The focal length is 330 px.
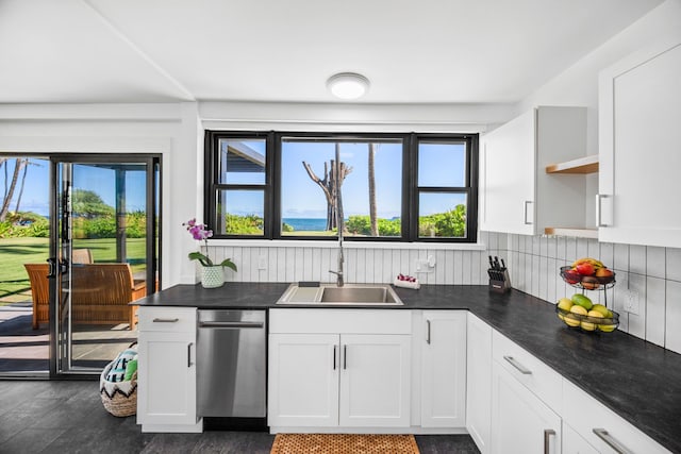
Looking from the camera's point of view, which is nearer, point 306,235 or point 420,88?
point 420,88

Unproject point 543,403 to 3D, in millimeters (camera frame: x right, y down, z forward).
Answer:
(823, 717, 1339)

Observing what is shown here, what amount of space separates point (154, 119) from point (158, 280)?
4.47 ft

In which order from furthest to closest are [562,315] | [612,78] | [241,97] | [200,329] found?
[241,97]
[200,329]
[562,315]
[612,78]

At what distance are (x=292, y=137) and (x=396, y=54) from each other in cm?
122

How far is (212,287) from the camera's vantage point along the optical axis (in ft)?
8.52

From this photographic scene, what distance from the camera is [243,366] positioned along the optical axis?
213cm

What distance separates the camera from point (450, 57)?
77.5 inches

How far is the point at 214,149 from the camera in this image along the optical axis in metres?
2.89

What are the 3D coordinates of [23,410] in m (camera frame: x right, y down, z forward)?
(-2.33, 1.36, 2.43)

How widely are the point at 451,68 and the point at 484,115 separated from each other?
2.56ft

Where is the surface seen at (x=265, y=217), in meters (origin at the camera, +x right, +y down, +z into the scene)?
(-0.65, -0.08, 2.86)

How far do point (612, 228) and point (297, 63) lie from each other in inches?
73.1

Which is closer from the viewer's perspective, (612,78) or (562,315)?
(612,78)

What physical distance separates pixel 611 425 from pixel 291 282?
2.19m

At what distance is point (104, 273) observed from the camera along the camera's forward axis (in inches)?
111

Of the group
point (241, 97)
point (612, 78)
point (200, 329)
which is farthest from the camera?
point (241, 97)

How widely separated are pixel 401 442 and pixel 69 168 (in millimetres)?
3373

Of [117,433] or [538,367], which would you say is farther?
[117,433]

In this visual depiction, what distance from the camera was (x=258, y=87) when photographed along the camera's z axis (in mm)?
2438

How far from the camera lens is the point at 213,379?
214 centimetres

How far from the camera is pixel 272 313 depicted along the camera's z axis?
7.00 ft

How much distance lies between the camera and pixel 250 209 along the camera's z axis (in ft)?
9.48
